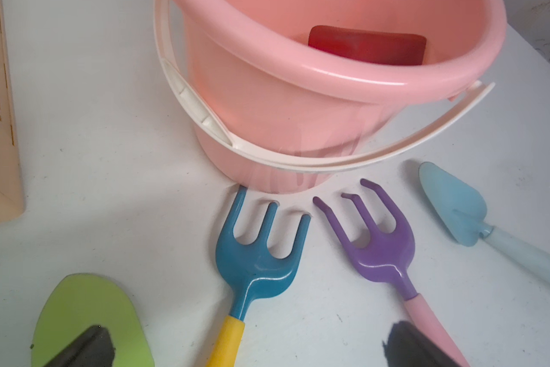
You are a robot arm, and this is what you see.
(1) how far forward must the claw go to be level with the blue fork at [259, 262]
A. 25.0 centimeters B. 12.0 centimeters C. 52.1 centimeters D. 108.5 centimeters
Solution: B.
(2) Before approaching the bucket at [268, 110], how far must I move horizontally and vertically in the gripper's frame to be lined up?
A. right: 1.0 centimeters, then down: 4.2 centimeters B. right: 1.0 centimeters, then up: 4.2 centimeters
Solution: B.
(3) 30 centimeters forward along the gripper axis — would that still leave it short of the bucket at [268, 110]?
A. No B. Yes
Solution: A.
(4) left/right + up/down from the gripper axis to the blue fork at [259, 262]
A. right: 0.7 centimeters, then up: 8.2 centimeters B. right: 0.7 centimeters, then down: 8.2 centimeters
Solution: B.
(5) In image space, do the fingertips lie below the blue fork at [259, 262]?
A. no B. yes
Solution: B.
